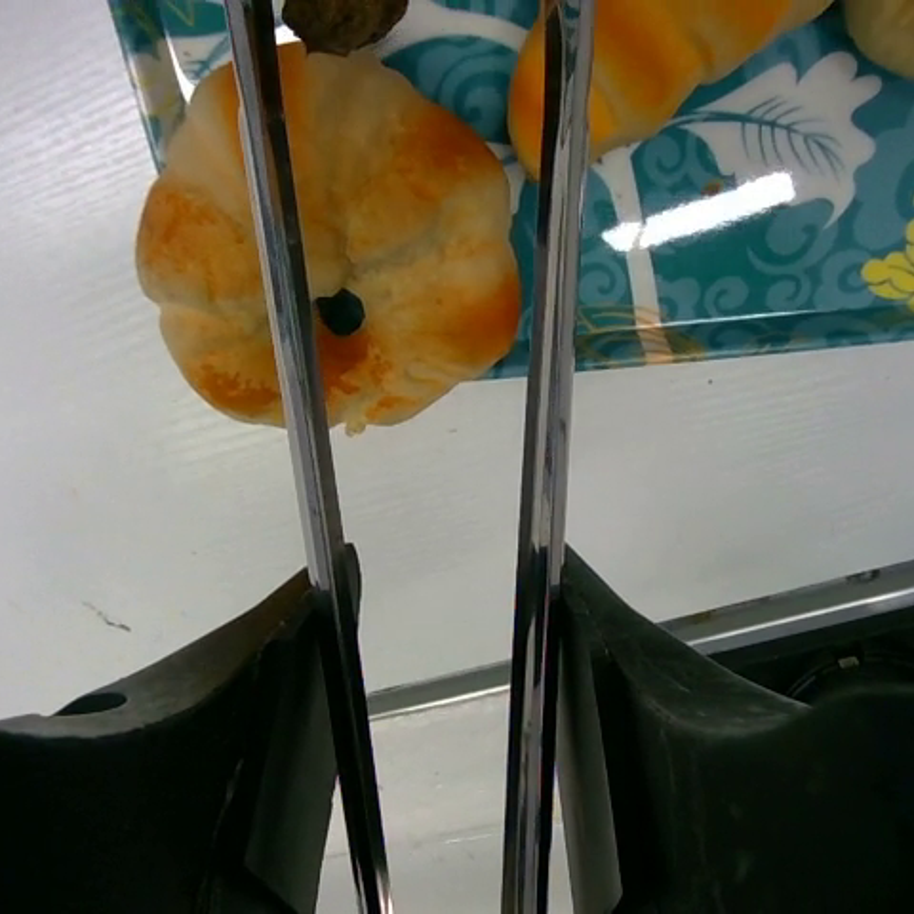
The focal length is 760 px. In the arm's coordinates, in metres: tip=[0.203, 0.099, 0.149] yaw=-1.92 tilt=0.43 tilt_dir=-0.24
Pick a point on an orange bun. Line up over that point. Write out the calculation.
Orange bun: at (328, 237)
Going straight down, the gripper lands at: (477, 376)
Gap right in the picture: about -0.036 m
Gap up in the picture: about 0.051 m
Picture right, in the arm's axes = (cos(yaw), sin(yaw)) = (cos(-1.92), sin(-1.92)) = (-0.342, -0.940)
Picture up, in the arm's axes = (-sin(yaw), cos(yaw)) = (0.940, -0.342)
Move = gap right * picture right + gap up * picture up = -0.036 * (-0.342, -0.940) + 0.051 * (0.940, -0.342) = (0.060, 0.016) m
New position = tip + move = (0.203, 0.099) + (0.060, 0.016) = (0.263, 0.115) m
Length of the move = sqrt(0.060^2 + 0.016^2) = 0.062 m
Already lined up (within 0.02 m)? 0.062 >= 0.02, so no
